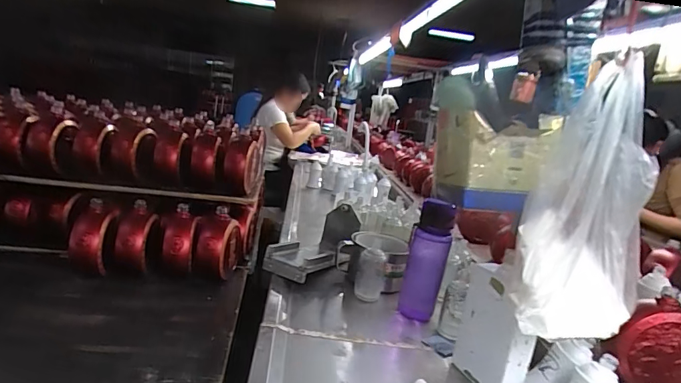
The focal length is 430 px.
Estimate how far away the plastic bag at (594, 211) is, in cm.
49.3
